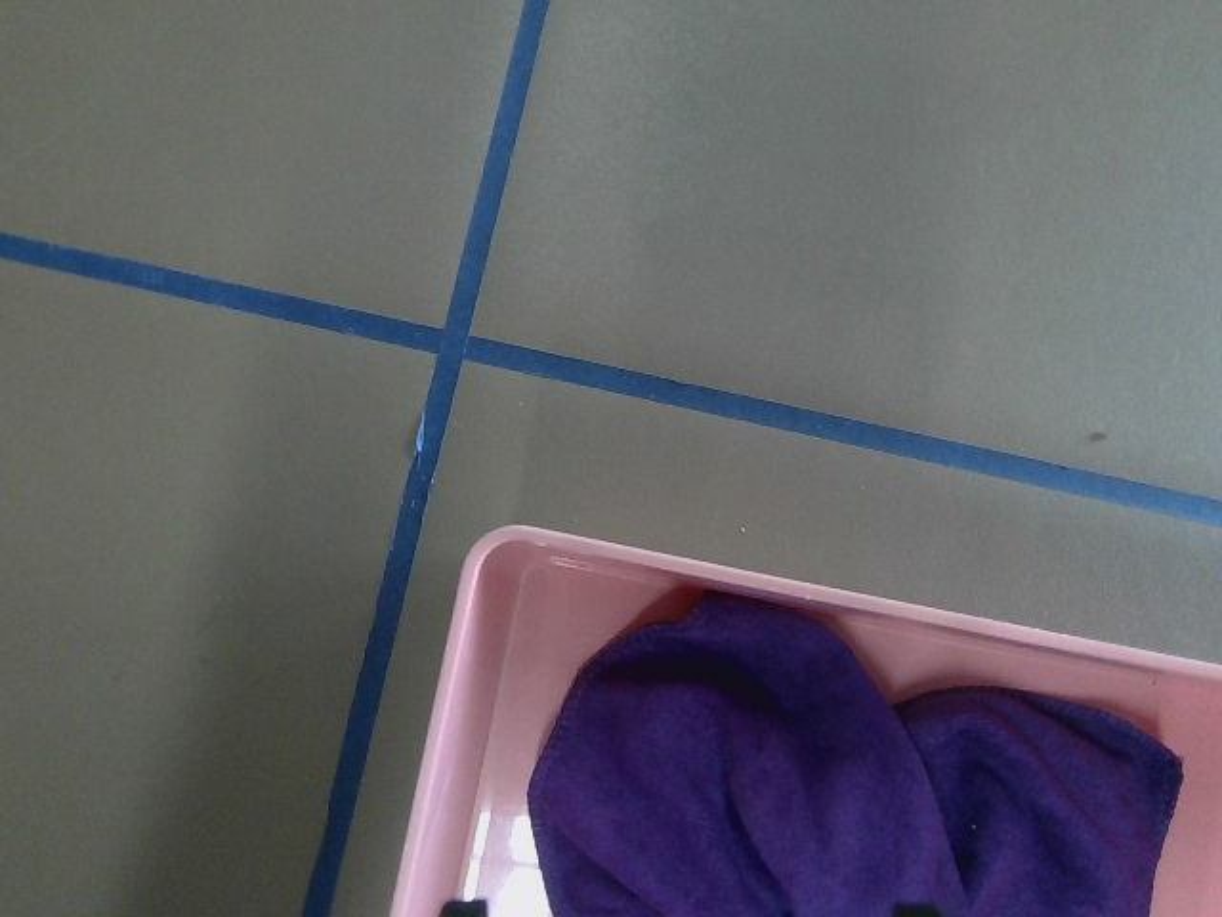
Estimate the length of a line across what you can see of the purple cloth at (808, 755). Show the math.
Real span ≈ 24.0 cm
Endpoints: (543, 755), (1171, 755)
Span in pixels = 1171 - 543 = 628 px
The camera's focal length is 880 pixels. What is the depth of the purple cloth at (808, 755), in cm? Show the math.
Depth = focal length · real span / span in pixels = 880 · 24.0 / 628 = 33.6 cm
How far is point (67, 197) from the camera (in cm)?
35.4
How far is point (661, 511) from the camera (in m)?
0.351
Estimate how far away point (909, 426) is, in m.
0.358
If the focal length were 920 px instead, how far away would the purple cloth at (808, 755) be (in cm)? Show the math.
Depth = focal length · real span / span in pixels = 920 · 24.0 / 628 = 35.2 cm
